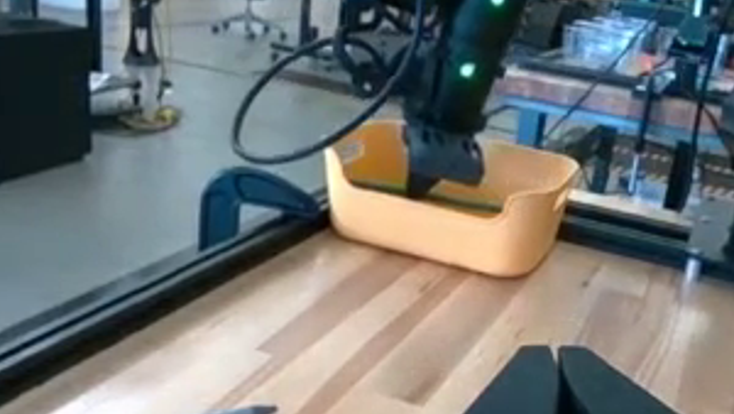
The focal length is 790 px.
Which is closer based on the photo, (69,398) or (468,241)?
(69,398)

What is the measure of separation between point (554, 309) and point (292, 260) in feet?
0.674

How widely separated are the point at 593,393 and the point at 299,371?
1.322 feet

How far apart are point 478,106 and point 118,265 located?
7.477ft

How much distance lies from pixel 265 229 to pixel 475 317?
19.4 cm

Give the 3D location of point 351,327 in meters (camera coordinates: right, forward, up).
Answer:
(-0.009, 0.531, -0.080)

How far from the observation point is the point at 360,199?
0.662 meters

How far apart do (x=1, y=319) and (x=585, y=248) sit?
2.025 metres

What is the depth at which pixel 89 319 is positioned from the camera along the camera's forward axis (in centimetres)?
49.1

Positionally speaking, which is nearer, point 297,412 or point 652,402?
point 652,402

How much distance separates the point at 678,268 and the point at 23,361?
0.517 metres

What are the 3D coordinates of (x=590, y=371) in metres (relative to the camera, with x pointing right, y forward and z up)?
(0.027, 0.092, -0.020)

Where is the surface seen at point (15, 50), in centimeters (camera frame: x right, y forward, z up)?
(-134.4, 336.7, 60.2)

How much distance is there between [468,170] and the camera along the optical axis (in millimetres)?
647

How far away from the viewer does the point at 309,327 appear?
1.733 ft

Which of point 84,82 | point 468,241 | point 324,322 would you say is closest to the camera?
point 324,322

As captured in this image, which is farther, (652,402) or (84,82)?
(84,82)

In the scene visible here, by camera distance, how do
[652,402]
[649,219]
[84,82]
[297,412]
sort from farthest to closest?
[84,82], [649,219], [297,412], [652,402]

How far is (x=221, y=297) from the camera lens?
1.850 ft

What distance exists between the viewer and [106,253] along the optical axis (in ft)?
9.159

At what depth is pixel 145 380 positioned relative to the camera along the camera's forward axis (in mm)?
454

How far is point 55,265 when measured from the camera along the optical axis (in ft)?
8.807

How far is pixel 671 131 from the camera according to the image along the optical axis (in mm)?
1688
